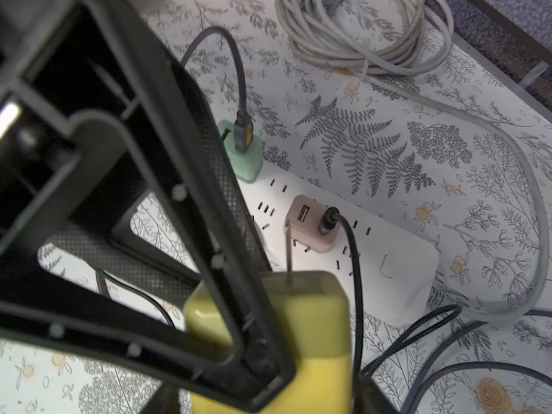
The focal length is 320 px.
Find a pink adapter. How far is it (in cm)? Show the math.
Pixel: (310, 227)
Opposite edges: (287, 212), (337, 236)
Size in pixels = sqrt((337 - 287)**2 + (236 - 212)**2) = 55 px
Actual size ~ 4.1 cm
Depth = focal length * actual size / size in pixels = 320 * 4.1 / 55 = 23.9 cm
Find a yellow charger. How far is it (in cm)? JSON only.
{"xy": [307, 321], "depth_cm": 7.8}
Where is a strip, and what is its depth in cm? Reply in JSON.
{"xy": [390, 247], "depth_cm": 28.5}
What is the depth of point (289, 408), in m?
0.08
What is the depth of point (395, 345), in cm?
28.1
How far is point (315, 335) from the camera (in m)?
0.08
